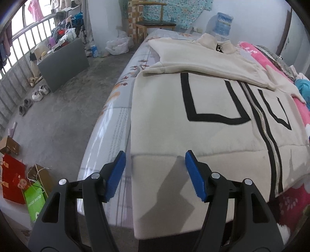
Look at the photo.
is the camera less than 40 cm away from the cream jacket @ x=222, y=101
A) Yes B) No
A
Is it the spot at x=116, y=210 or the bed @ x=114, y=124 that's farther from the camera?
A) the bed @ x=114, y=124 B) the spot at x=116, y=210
A
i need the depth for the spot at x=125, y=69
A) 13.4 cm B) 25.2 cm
B
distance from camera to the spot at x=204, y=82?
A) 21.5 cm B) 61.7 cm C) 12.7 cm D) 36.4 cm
A
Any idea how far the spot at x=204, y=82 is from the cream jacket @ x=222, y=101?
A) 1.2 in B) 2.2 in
B
